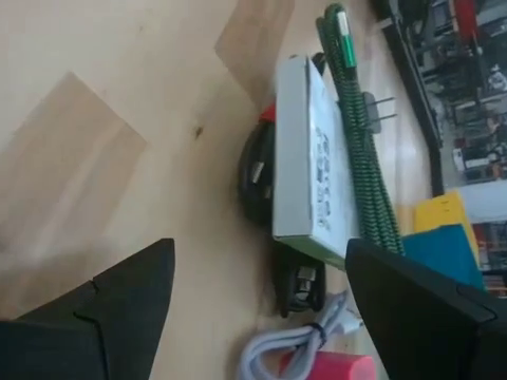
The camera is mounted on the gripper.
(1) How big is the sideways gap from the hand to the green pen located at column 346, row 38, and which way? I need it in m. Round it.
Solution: 0.05 to the right
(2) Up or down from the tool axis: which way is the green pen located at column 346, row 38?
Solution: up
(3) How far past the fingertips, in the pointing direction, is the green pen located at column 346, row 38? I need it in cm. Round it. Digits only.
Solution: 10
